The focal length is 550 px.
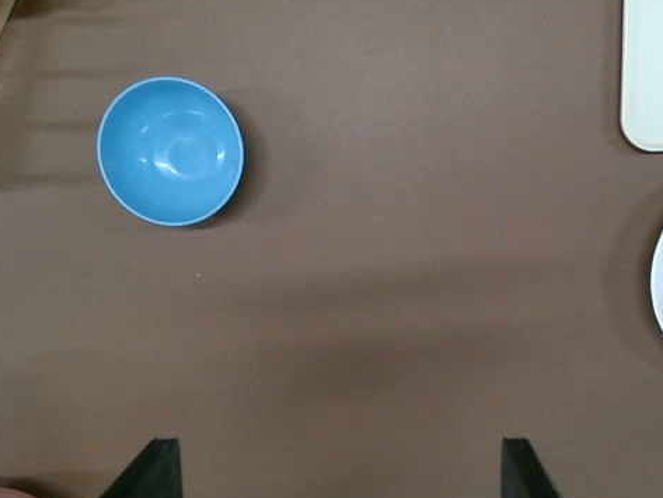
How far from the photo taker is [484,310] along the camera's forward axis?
553 mm

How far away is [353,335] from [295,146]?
204 millimetres

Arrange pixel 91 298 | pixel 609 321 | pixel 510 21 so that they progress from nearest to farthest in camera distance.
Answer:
pixel 510 21, pixel 609 321, pixel 91 298

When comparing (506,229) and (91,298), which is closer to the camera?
(506,229)

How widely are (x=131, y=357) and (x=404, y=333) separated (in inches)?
11.50

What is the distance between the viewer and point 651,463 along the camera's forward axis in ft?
1.84

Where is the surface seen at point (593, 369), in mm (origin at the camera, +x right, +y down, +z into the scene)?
(277, 128, 551)

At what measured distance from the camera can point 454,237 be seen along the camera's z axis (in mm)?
545

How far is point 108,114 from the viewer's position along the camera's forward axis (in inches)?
19.94

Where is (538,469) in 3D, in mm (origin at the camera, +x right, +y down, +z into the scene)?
(50, 53, 126)

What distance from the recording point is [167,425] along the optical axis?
1.985 feet

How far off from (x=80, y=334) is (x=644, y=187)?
605 mm

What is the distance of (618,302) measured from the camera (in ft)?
1.77

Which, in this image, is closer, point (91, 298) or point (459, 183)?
point (459, 183)

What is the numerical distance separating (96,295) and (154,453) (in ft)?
1.61

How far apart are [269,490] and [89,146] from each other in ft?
1.35

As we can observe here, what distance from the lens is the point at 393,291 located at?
559mm

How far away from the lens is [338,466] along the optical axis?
1.945ft

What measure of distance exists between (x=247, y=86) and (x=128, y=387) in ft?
1.13

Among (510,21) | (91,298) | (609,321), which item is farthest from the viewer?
(91,298)

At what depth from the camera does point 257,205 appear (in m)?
0.56

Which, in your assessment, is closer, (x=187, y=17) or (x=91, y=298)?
(x=187, y=17)

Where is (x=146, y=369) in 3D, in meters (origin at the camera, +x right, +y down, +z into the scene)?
(-0.196, 0.129, 0.598)
